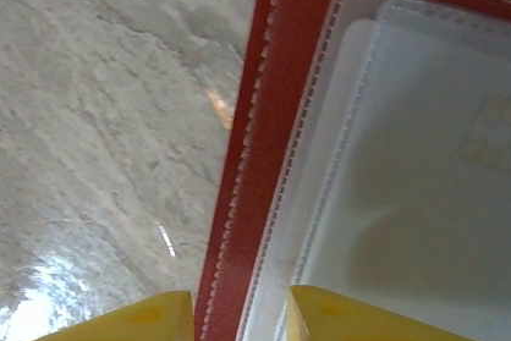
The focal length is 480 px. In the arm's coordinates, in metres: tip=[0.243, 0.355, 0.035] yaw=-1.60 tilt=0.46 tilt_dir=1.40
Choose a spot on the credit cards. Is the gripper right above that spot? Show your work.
Credit cards: pixel (478, 204)
Where the gripper would land: (262, 278)
Gap right in the image: about 0.037 m
Gap up in the image: about 0.027 m
Image right, in the arm's axes = (cos(yaw), sin(yaw)) = (cos(-1.60), sin(-1.60)) = (-0.029, -1.000)
Image up, in the arm's axes = (-sin(yaw), cos(yaw)) = (1.000, -0.029)
Move = gap right * image right + gap up * image up = 0.037 * (-0.029, -1.000) + 0.027 * (1.000, -0.029) = (0.026, -0.038) m
Goal = tip + move = (0.243, 0.355) + (0.026, -0.038) = (0.269, 0.317) m
Distance to move = sqrt(0.026^2 + (-0.038)^2) = 0.046 m
Lined up (within 0.02 m)? 0.046 >= 0.02, so no
